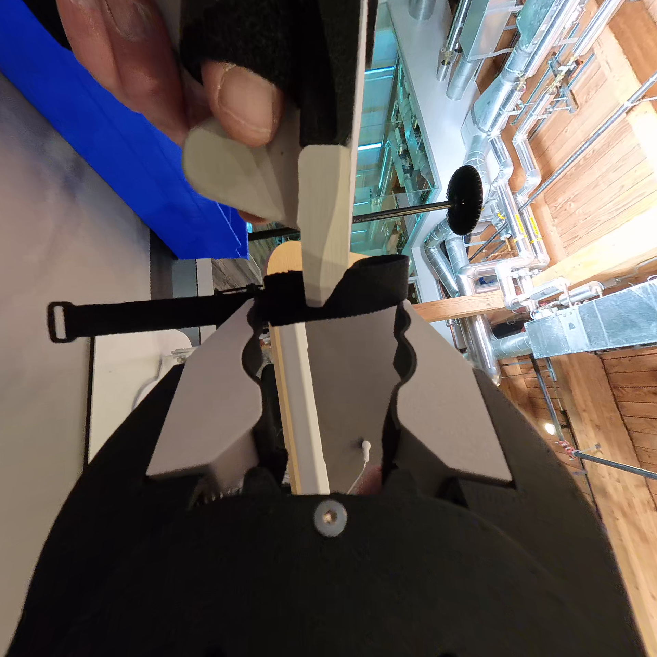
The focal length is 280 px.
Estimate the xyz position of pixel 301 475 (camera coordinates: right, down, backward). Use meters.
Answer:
(-0.024, 0.134, -0.251)

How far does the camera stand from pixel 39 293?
20.2cm

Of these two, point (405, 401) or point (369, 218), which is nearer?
point (405, 401)

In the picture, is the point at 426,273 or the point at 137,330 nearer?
the point at 137,330

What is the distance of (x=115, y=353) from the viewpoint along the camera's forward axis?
0.259 m

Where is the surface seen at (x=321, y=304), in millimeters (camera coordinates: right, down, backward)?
(-3, -10, -110)

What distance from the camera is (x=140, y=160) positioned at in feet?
0.871

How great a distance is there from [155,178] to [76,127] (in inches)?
2.47

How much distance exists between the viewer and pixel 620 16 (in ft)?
6.222

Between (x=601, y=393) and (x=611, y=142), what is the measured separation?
214.3 centimetres

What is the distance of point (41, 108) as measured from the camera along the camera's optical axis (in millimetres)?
221

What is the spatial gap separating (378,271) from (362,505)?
8.3 cm

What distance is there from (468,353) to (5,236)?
347.7cm

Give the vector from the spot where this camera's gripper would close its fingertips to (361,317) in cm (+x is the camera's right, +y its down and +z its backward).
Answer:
(4.1, 0.0, -20.0)

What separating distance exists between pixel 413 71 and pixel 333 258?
4695mm

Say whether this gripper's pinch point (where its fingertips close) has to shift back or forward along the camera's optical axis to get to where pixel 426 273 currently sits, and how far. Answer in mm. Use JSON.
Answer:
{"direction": "forward", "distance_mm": 4023}

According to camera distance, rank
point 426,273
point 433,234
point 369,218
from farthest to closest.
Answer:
point 426,273 > point 433,234 > point 369,218

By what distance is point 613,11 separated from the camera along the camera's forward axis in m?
1.774

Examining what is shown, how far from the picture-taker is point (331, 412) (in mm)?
289

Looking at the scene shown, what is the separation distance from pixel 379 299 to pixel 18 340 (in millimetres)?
238

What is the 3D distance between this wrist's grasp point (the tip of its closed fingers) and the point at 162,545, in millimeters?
121

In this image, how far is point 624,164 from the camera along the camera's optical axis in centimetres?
218.6

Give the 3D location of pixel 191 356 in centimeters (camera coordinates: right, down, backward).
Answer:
(-4.6, 0.9, -9.3)

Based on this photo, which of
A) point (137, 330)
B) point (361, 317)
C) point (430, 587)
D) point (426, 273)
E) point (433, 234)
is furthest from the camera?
point (426, 273)

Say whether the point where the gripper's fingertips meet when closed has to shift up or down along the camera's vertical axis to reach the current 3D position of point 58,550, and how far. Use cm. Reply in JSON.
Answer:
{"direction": "down", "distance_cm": 5.4}

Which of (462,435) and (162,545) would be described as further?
(462,435)

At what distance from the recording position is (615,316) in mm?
1612
